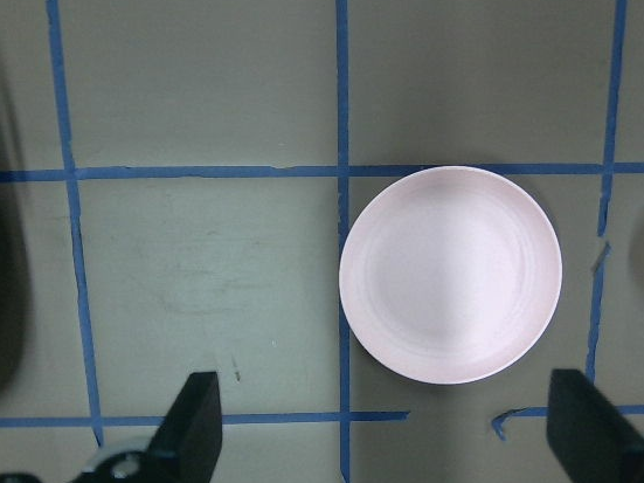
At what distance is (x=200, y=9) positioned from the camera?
465 millimetres

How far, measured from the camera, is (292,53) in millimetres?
471

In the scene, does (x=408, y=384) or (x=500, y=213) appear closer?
(x=500, y=213)

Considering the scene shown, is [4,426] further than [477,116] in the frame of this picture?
Yes

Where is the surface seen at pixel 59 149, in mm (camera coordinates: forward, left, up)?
(486, 228, 80)

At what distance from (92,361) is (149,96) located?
25.1cm

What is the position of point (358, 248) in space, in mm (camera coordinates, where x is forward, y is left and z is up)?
(483, -32, -6)

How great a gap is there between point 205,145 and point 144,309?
0.530 ft

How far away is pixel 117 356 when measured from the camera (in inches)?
20.49

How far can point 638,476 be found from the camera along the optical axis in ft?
0.315

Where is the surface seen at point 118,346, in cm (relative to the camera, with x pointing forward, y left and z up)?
(51.9, 19.0, -9.9)

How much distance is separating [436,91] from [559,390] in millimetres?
383

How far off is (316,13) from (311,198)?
156 mm

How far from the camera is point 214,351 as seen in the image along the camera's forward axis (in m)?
0.519

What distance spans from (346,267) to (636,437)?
0.376 m

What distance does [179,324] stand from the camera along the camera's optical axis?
51.4 cm

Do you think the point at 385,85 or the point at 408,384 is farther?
the point at 408,384

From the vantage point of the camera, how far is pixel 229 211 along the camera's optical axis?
1.625ft

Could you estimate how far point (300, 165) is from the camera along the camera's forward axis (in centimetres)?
48.8

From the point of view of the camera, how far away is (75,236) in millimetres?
500

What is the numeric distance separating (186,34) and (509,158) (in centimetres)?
30.0
